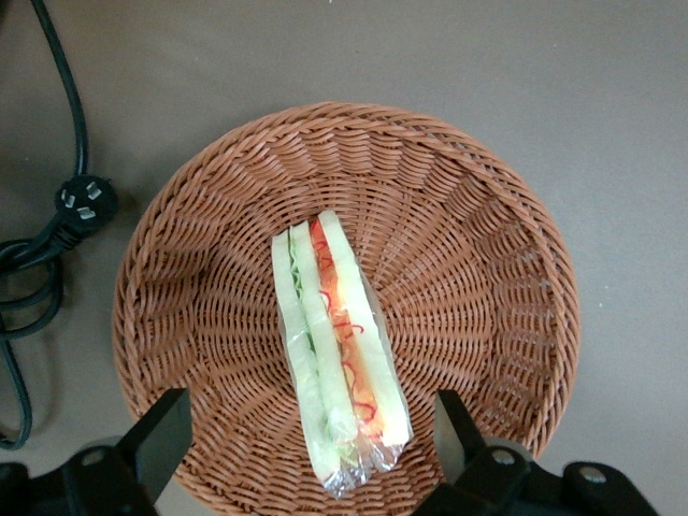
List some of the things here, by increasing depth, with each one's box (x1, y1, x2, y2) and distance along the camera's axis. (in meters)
- wrapped sandwich: [272, 211, 412, 498], 0.196 m
- black power cable: [0, 0, 117, 449], 0.276 m
- brown wicker basket: [113, 103, 579, 515], 0.292 m

